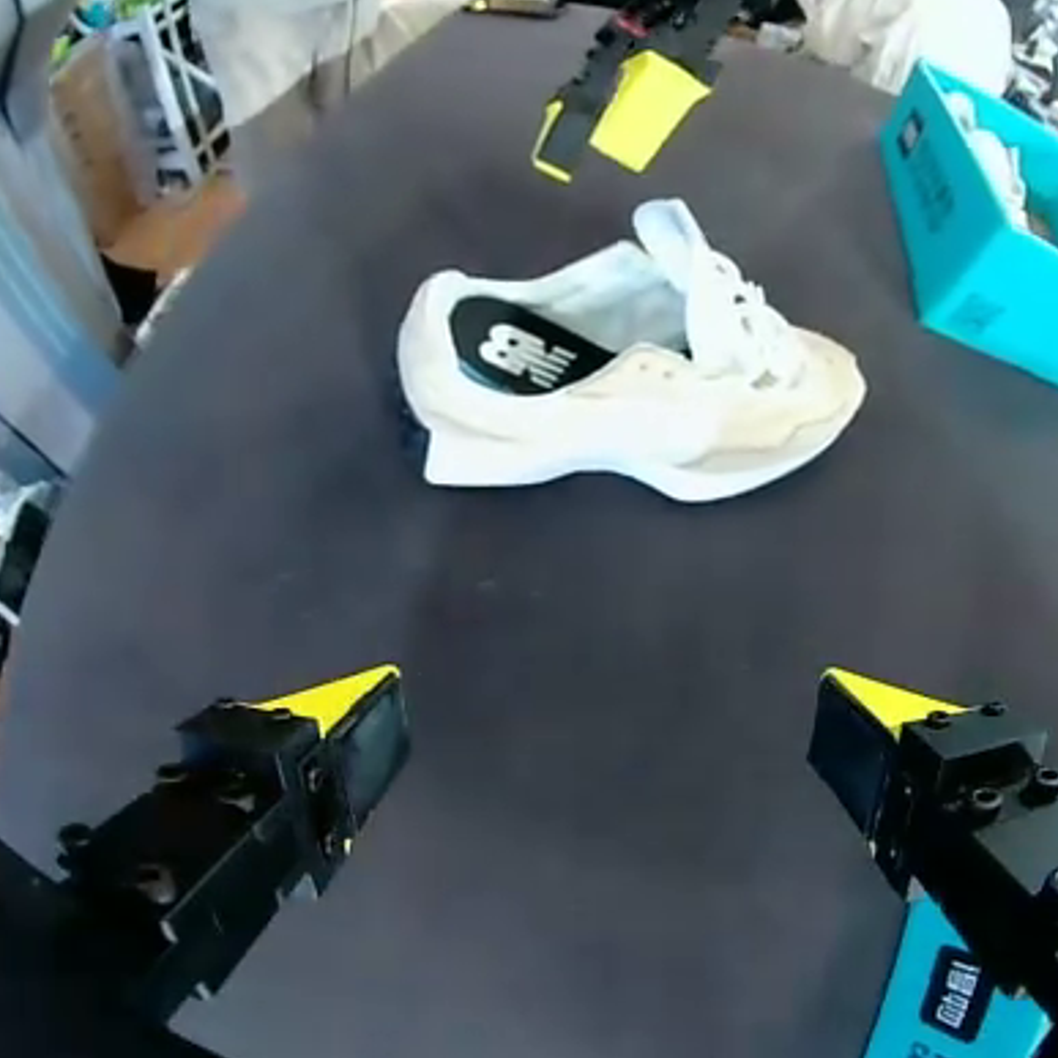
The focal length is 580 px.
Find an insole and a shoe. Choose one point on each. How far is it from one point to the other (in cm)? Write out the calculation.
Insole: pixel (515, 351), depth ≈ 29.6 cm
Shoe: pixel (643, 364), depth ≈ 26.2 cm
Offset across the image ≈ 6.7 cm
Depth offset = 29.6 − 26.2 = 3.4 cm
Straight-line distance = √(offset across the image² + depth offset²) = √(6.7² + 3.4²) = 7.5 cm
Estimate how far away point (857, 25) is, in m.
0.831
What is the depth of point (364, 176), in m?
0.457
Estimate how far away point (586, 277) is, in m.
0.301
